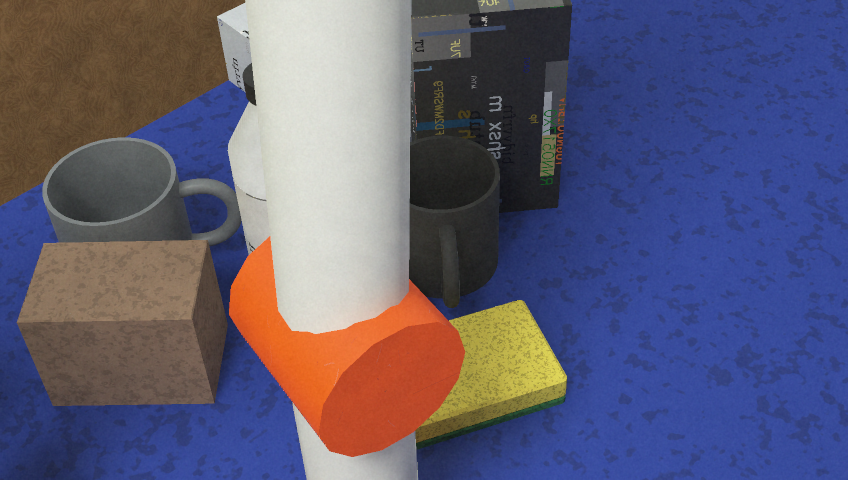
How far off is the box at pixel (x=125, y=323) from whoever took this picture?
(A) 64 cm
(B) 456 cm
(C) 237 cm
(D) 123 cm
A
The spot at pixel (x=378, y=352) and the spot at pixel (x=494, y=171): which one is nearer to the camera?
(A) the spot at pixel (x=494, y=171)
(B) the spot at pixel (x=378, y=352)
B
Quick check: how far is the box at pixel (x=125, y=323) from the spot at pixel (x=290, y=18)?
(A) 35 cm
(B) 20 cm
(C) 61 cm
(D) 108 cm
A
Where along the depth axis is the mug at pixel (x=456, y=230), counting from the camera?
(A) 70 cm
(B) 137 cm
A
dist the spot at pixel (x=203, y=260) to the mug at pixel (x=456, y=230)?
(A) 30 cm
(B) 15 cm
B
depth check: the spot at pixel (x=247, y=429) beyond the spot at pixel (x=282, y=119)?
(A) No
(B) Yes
B
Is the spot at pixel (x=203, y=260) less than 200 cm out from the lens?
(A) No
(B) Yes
B
